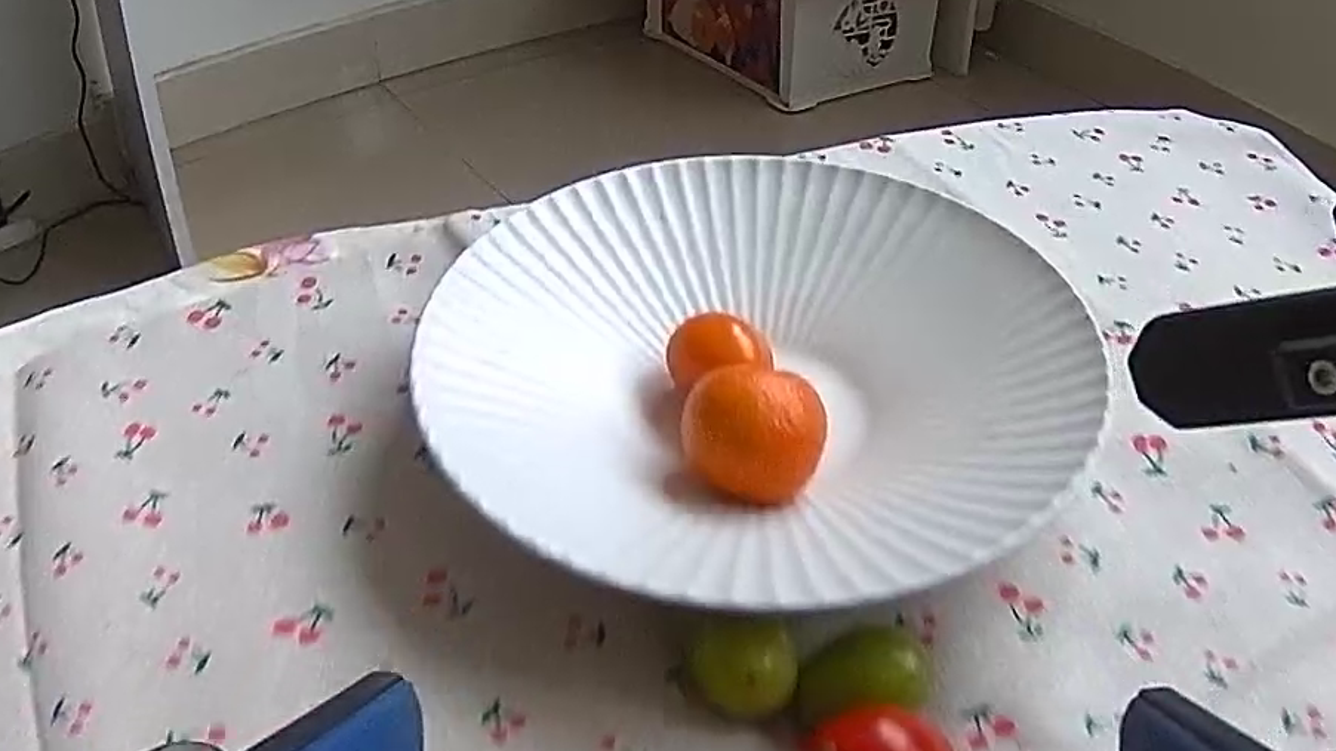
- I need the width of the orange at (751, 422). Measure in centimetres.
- 4.1cm
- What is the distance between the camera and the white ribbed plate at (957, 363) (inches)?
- 14.1in
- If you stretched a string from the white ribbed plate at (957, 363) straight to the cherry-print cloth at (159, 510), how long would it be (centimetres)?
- 26.2cm
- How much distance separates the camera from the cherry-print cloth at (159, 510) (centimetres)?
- 30.9cm
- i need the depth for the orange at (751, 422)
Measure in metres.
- 0.307m
